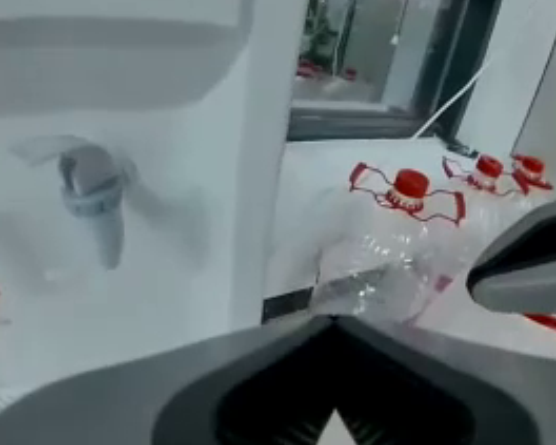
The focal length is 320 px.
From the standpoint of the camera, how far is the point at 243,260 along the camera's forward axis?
207 millimetres

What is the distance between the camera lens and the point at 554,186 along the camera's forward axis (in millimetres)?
779

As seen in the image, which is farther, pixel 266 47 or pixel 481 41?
pixel 481 41

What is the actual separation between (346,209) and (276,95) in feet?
1.630

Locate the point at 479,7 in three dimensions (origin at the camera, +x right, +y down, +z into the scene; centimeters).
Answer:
(71.7, -77.1, 83.0)

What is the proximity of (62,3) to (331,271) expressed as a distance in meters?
0.682

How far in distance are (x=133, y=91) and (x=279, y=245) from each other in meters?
0.601

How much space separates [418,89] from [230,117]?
1238 mm

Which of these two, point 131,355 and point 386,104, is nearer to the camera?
point 131,355

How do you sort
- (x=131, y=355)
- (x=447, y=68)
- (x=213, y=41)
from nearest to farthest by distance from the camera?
(x=213, y=41), (x=131, y=355), (x=447, y=68)

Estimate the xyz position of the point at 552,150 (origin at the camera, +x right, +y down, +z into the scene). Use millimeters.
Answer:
(869, -199, 758)

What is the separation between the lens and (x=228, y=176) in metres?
0.169

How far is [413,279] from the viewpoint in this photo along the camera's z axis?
0.581 metres

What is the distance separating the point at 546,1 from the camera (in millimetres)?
620

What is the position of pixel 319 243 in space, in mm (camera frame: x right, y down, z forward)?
(94, 50, 741)

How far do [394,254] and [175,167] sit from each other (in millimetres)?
496

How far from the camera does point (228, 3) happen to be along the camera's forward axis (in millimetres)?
109

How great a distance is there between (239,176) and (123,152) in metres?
0.061

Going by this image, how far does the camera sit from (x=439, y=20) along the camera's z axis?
0.933 metres

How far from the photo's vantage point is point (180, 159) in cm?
16.7

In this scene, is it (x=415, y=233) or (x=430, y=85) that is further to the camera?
(x=430, y=85)

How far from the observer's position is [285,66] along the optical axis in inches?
5.33

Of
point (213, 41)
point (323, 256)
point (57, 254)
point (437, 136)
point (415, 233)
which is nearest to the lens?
point (213, 41)
